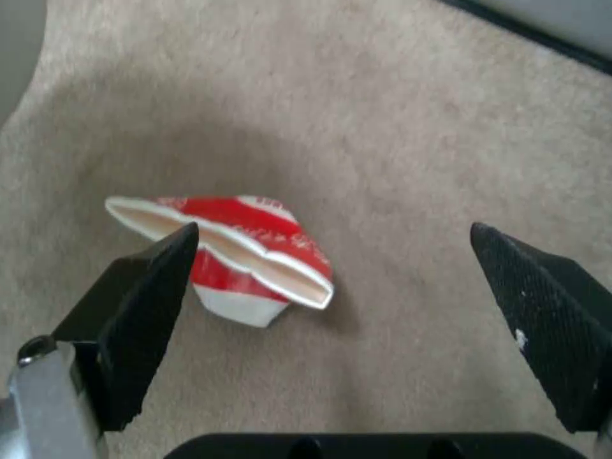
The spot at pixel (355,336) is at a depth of 25.9 centimeters.
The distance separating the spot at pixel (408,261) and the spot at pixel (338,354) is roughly 9.5 centimeters.
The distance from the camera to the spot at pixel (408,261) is 28.9 centimeters.
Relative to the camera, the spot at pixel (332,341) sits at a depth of 25.7 centimeters.
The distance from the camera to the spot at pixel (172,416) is 23.2 centimeters.
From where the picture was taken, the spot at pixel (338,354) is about 25.3 centimeters away.
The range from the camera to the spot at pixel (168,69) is 38.8 centimeters.
